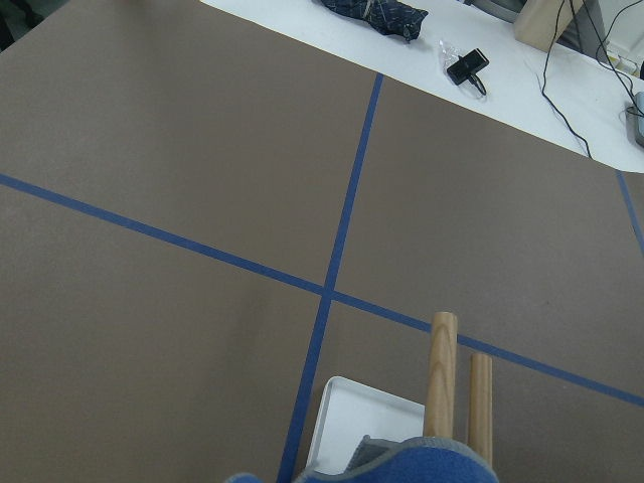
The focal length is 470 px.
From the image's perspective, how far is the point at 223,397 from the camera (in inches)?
13.77

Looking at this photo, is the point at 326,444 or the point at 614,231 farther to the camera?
the point at 614,231

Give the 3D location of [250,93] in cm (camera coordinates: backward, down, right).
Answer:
(-57.5, -18.6, -8.9)

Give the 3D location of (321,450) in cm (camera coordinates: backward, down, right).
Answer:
(-34.5, 15.2, -0.1)

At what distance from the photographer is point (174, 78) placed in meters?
0.551

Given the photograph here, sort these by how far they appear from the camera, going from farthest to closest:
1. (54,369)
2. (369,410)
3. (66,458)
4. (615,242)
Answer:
(615,242) > (369,410) > (54,369) > (66,458)

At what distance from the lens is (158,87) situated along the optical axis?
534 mm

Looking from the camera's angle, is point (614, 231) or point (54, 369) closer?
point (54, 369)

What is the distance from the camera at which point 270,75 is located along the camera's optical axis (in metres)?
0.608

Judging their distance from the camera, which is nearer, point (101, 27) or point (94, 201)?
point (94, 201)

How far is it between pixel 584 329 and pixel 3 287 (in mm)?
544

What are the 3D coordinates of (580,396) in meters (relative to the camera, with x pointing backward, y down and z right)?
(-0.446, 0.146, 0.246)

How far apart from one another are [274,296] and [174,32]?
401 millimetres

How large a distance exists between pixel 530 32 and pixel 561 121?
1.057 feet

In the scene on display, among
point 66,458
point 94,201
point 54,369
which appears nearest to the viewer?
point 66,458

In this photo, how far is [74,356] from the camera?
337mm

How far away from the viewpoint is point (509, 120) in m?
0.945

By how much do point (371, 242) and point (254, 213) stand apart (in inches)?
4.89

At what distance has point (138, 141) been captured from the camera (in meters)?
0.477

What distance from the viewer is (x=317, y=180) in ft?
1.700

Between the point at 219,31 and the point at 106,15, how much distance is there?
14.1 centimetres

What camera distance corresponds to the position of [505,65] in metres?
1.088

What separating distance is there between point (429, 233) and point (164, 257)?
280mm
